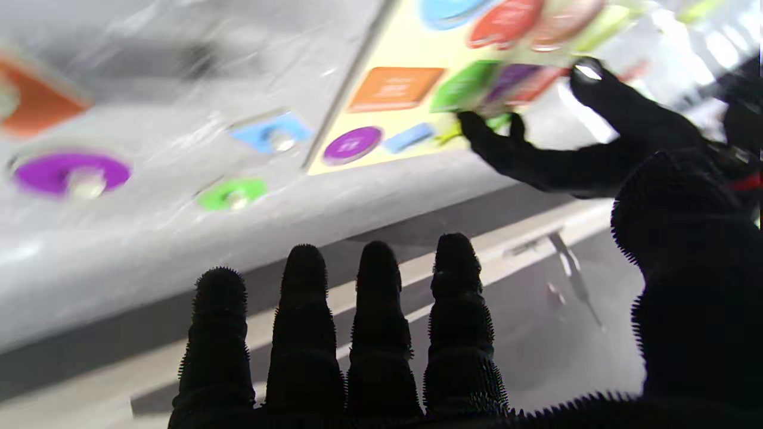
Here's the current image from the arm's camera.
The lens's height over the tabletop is 11 cm.
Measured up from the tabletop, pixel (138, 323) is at 2 cm.
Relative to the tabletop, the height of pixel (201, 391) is 11 cm.
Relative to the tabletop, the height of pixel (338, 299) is 9 cm.
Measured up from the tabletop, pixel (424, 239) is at 5 cm.
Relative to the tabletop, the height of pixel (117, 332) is 2 cm.
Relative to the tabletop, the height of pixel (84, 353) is 3 cm.
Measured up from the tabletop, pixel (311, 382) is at 12 cm.
